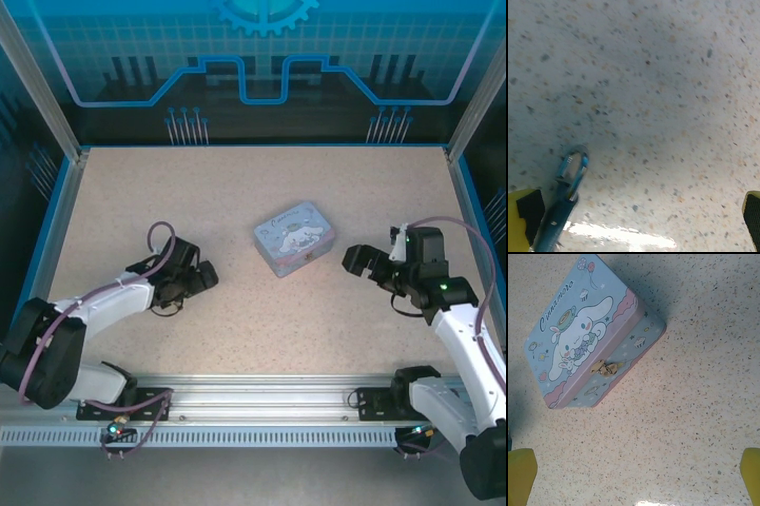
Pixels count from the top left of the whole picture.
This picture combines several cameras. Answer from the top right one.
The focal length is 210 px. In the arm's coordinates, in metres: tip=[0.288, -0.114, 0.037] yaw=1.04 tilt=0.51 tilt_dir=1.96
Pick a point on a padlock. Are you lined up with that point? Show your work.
Padlock: at (561, 202)
Spot straight below the gripper: (626, 181)
Error right in the image ≈ -0.036 m
Error up in the image ≈ -0.007 m
Image right, in the arm's axes = (cos(yaw), sin(yaw)) = (cos(1.04), sin(1.04)) = (0.506, 0.862)
Image up, in the arm's axes = (-sin(yaw), cos(yaw)) = (-0.862, 0.506)
Move = error right * image right + error up * image up = -0.036 * (0.506, 0.862) + (-0.007) * (-0.862, 0.506) = (-0.012, -0.035) m
New position = tip + move = (0.288, -0.114) + (-0.012, -0.035) = (0.276, -0.149) m
Length of the move = sqrt((-0.012)^2 + (-0.035)^2) = 0.037 m
Lined up (within 0.02 m)? 0.037 >= 0.02, so no
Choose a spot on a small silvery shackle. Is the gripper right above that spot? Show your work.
Small silvery shackle: at (573, 167)
Spot straight below the gripper: (626, 181)
Error right in the image ≈ -0.029 m
Error up in the image ≈ 0.011 m
Image right, in the arm's axes = (cos(yaw), sin(yaw)) = (cos(1.04), sin(1.04)) = (0.506, 0.862)
Image up, in the arm's axes = (-sin(yaw), cos(yaw)) = (-0.862, 0.506)
Move = error right * image right + error up * image up = -0.029 * (0.506, 0.862) + 0.011 * (-0.862, 0.506) = (-0.024, -0.019) m
New position = tip + move = (0.288, -0.114) + (-0.024, -0.019) = (0.264, -0.133) m
Length of the move = sqrt((-0.024)^2 + (-0.019)^2) = 0.031 m
Lined up (within 0.02 m)? 0.031 >= 0.02, so no
